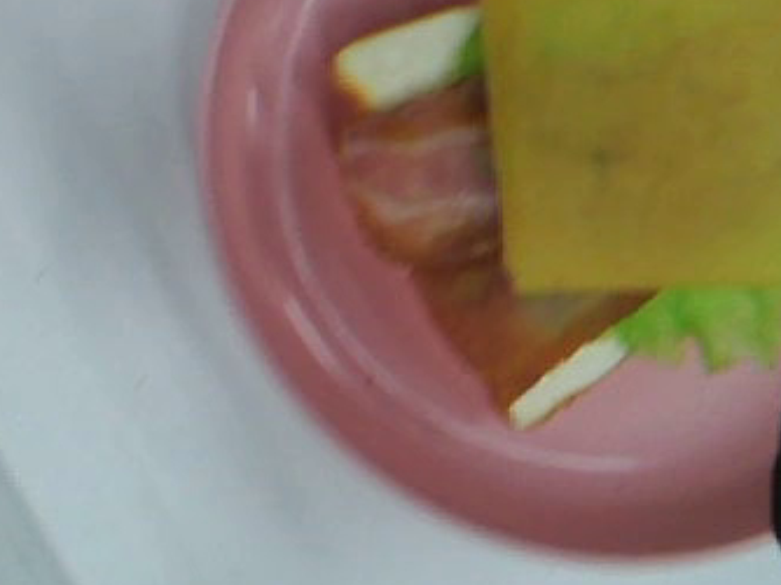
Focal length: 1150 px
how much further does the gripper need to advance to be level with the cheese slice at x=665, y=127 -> I'd say 16.5 cm.
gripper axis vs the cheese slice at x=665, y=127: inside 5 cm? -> no
